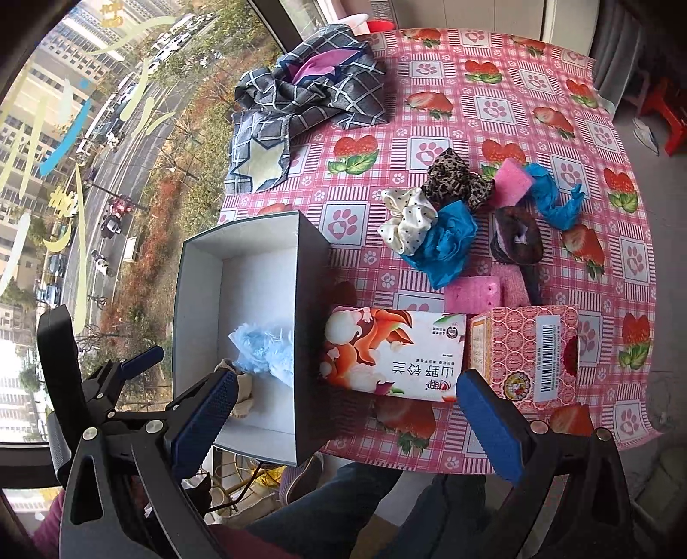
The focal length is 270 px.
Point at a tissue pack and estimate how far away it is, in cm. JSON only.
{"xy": [391, 348], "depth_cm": 26.9}
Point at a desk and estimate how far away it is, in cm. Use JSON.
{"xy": [515, 99], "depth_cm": 31.1}
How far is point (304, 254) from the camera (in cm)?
28.3
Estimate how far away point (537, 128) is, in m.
0.295
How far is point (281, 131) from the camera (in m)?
0.401
